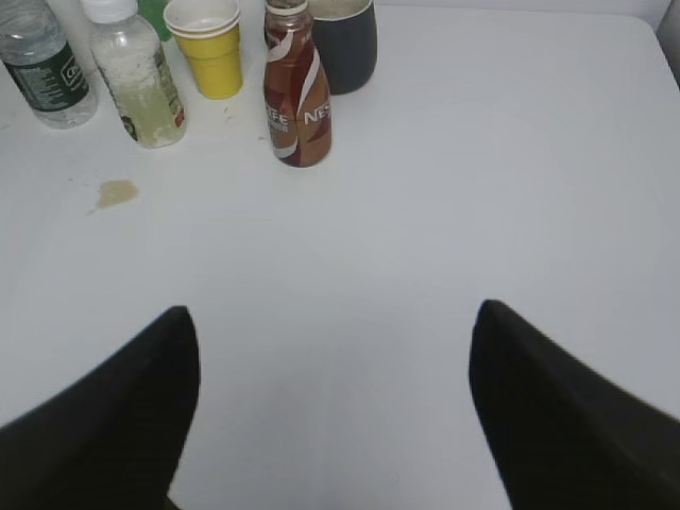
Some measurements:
depth at the surface at column 111, row 60 - 41.9 cm
the surface at column 72, row 274 depth - 41.1 cm
depth at the surface at column 20, row 255 - 42.3 cm
Distance (the surface at column 188, row 173, the surface at column 111, row 60) - 11.0 cm
camera depth of the surface at column 285, row 477 - 31.7 cm
the surface at column 72, row 274 to the surface at column 285, row 477 dist - 23.1 cm
